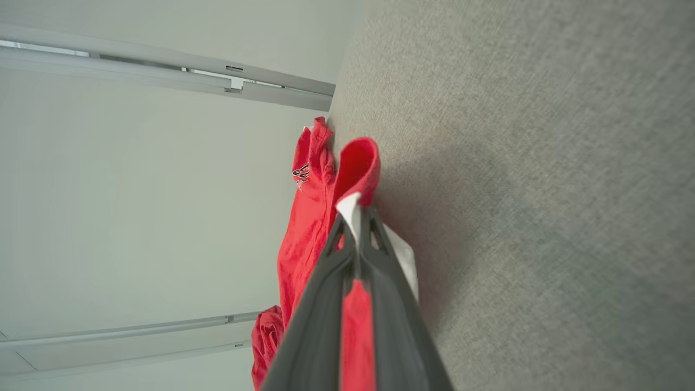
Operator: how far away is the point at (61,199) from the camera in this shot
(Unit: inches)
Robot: 23.5 inches
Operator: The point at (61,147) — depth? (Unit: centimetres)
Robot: 54.2 centimetres
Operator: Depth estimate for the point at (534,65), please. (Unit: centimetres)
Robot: 10.3 centimetres
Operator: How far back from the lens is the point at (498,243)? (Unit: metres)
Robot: 0.118 metres
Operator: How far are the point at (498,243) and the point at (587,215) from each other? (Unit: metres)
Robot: 0.036 metres
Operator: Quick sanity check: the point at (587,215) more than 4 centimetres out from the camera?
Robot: yes
